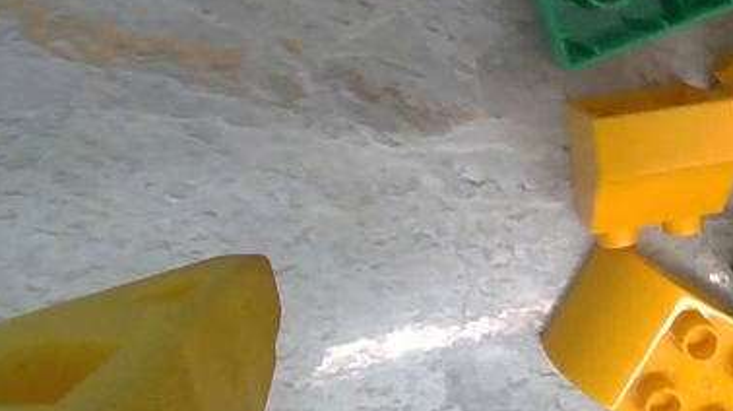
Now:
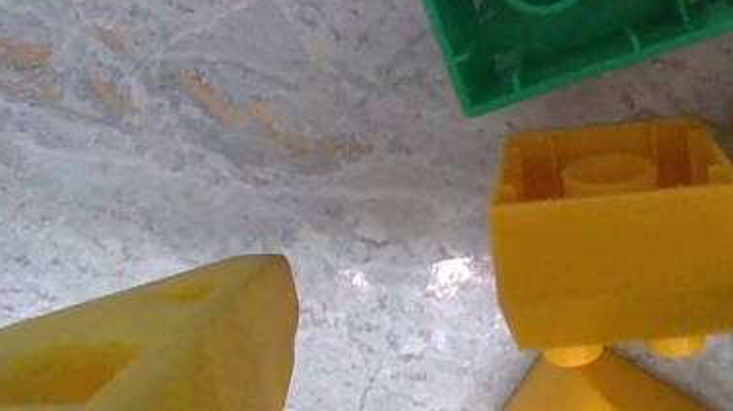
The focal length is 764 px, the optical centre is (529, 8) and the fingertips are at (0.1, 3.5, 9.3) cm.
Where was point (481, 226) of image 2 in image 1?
[547, 166]
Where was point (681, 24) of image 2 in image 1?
[684, 16]
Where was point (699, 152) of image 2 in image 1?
[695, 94]
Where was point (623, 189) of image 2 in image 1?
[663, 107]
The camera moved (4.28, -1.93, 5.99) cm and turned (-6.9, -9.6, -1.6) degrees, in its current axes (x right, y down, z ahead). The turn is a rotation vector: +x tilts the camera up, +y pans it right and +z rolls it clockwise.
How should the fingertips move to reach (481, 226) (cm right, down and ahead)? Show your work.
In image 1: (547, 166)
Lens distortion: small
Corrected for the turn = (547, 166) rotated by (6.9, 9.6, 1.6) degrees = (672, 76)
Shift in x = 672 − 481 = 191 px
Pixels from centre = 672 − 529 = 143 px
Depth = (focal length × move right − pixels from centre × move ahead) ÷ shift = (764 × 4.28 − 143 × 5.99) ÷ 191 = (3269.92 − 856.57) ÷ 191 = 2413.35 ÷ 191 = 12.6 cm
Right of the camera = (x − centre x) × depth ÷ focal length = (481 − 529) × 12.6 ÷ 764 = -0.8 cm
Down from the camera = (y − centre y) × depth ÷ focal length = (226 − 8) × 12.6 ÷ 764 = 3.6 cm
Offset = (right, down, depth) − fingertips = (-0.8, 3.6, 12.6) − (0.1, 3.5, 9.3) = (-0.9, 0.1, 3.3) cm
Between the fingers? no
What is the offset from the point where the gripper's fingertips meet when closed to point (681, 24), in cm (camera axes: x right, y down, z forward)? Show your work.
In image 1: (684, 16)
Lens distortion: small
Corrected for the turn = (684, 16) rotated by (6.9, 9.6, 1.6) degrees = (826, -72)
Shift in x = 826 − 681 = 145 px
Pixels from centre = 826 − 529 = 297 px
Depth = (focal length × move right − pixels from centre × move ahead) ÷ shift = (764 × 4.28 − 297 × 5.99) ÷ 145 = (3269.92 − 1779.03) ÷ 145 = 1490.89 ÷ 145 = 10.3 cm
Right of the camera = (x − centre x) × depth ÷ focal length = (681 − 529) × 10.3 ÷ 764 = 2.0 cm
Down from the camera = (y − centre y) × depth ÷ focal length = (24 − 8) × 10.3 ÷ 764 = 0.2 cm
Offset = (right, down, depth) − fingertips = (2.0, 0.2, 10.3) − (0.1, 3.5, 9.3) = (1.9, -3.3, 1.0) cm
Between the fingers? no
